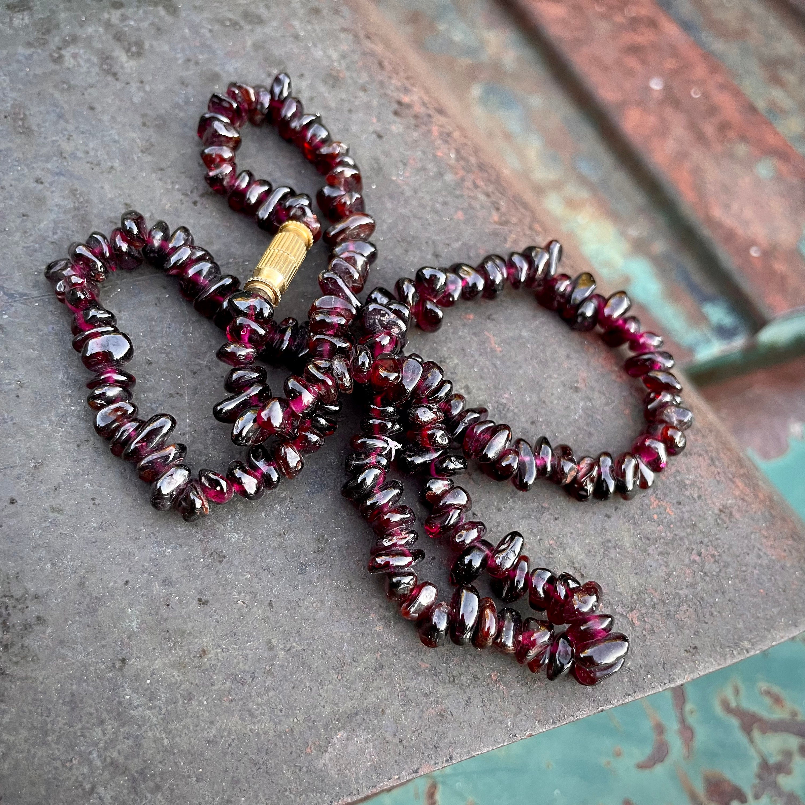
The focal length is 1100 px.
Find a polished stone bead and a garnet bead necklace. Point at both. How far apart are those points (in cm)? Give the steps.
Polished stone bead: pixel (464, 614), depth ≈ 17.1 cm
Garnet bead necklace: pixel (378, 377), depth ≈ 17.5 cm
Offset in the image plane ≈ 3.9 cm
Depth offset = 17.5 − 17.1 = 0.4 cm
Total distance = √(offset in the image plane² + depth offset²) = √(3.9² + 0.4²) = 3.9 cm
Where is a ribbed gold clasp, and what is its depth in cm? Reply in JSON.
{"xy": [280, 262], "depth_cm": 18.4}
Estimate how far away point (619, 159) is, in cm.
23.8
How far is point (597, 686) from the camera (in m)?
0.18
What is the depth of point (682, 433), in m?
0.19
